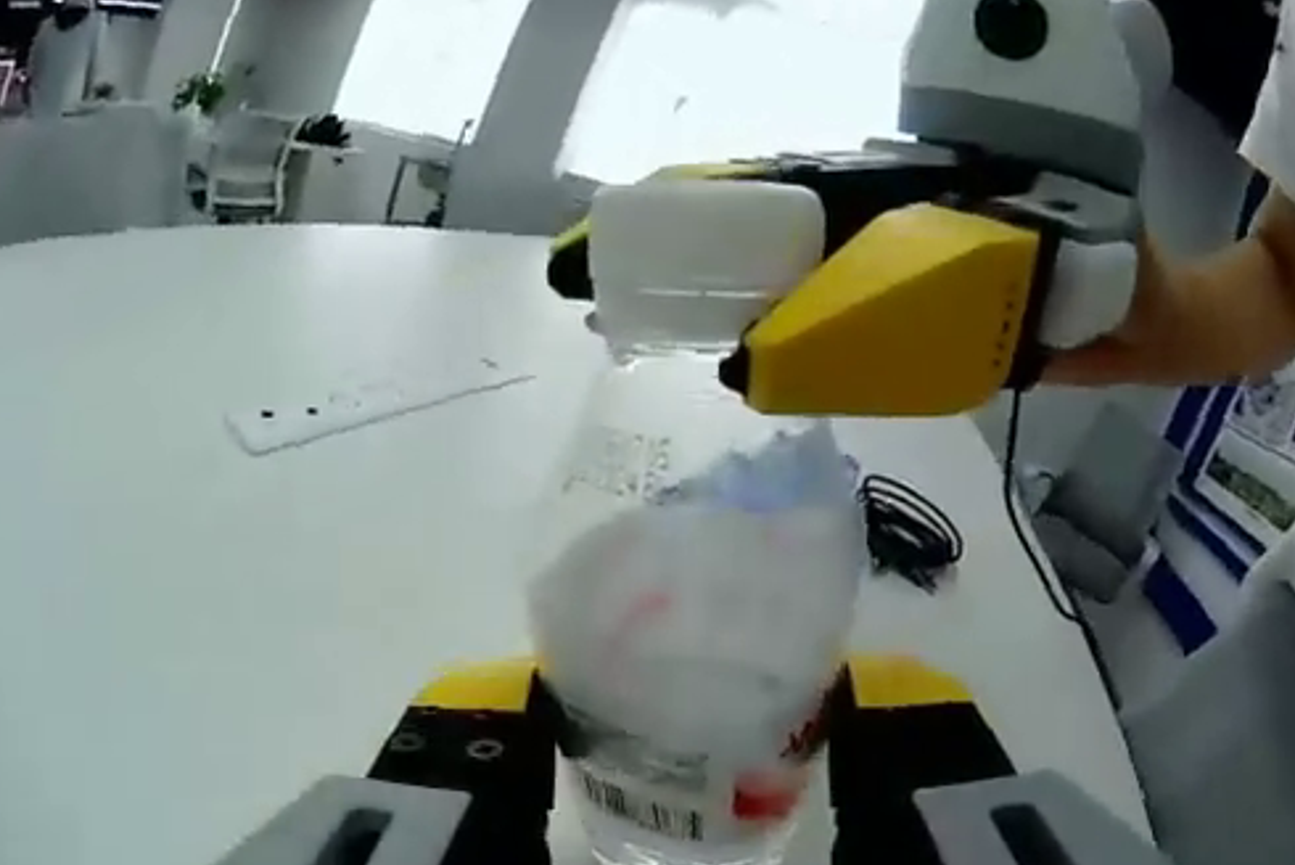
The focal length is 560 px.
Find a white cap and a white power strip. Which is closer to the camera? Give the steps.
White cap: pixel (691, 257), depth ≈ 7.1 cm
White power strip: pixel (292, 424), depth ≈ 28.1 cm
Compare the depths: 7.1 < 28.1
Answer: white cap
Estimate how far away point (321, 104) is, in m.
3.216
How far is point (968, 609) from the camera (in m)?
0.371
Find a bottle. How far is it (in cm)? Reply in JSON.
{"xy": [704, 530], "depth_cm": 7.3}
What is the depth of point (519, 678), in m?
0.094
